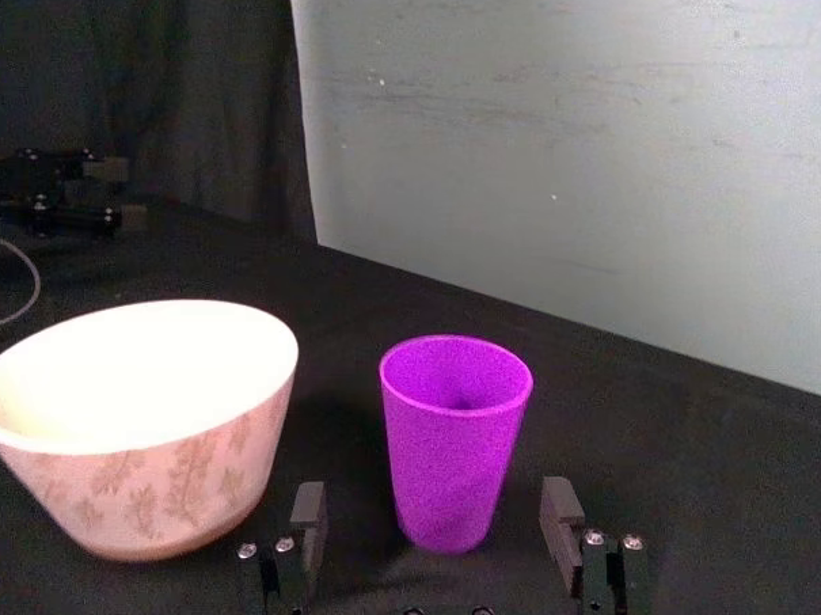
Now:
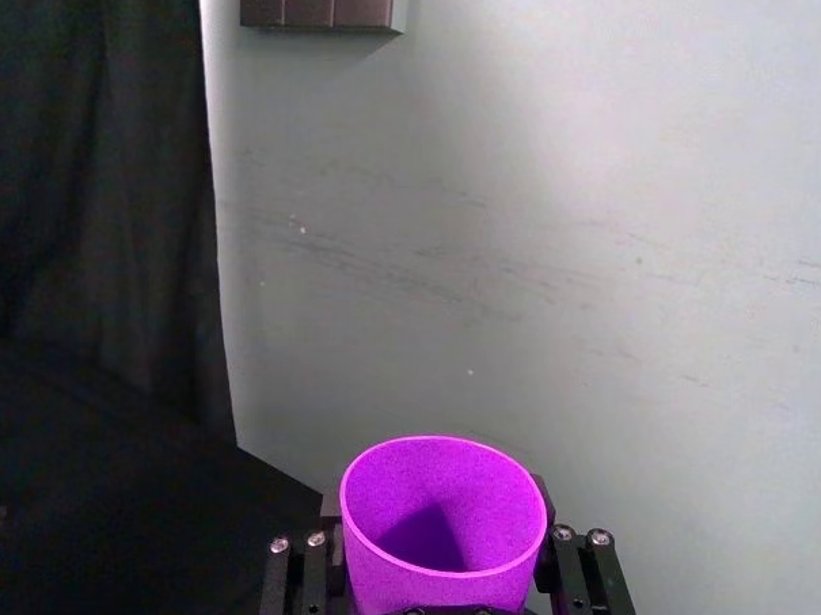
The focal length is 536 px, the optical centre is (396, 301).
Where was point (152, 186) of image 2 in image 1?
[239, 49]
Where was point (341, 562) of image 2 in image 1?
on the gripper
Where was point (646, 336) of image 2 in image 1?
[744, 118]
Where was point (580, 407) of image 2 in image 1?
[670, 213]
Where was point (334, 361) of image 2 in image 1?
[416, 212]
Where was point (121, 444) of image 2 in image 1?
[228, 242]
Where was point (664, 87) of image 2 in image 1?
out of view
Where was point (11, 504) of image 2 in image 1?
[141, 270]
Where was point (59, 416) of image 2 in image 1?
[172, 228]
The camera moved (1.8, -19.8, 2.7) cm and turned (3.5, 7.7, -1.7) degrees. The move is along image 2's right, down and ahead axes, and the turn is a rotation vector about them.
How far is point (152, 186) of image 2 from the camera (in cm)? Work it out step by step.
Same point in image 1: (239, 49)
Lens distortion: small
Without the rotation = (239, 49) rotated by (-3.5, -7.7, 1.7) degrees = (170, 71)
Shift in y = 71 - 186 = -115 px
Pixels from centre = 71 - 301 = -230 px
Depth = (focal length * move down - pixels from centre * move ahead) / shift = (536 * (-19.8) - (-230) * 2.7) / (-115) = (-10612.8 - (-621)) / (-115) = -9991.8 / (-115) = 86.9 cm
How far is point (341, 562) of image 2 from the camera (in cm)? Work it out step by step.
Same point in image 1: it moves with the camera, so can't triangulate
Depth ~ 13.0 cm
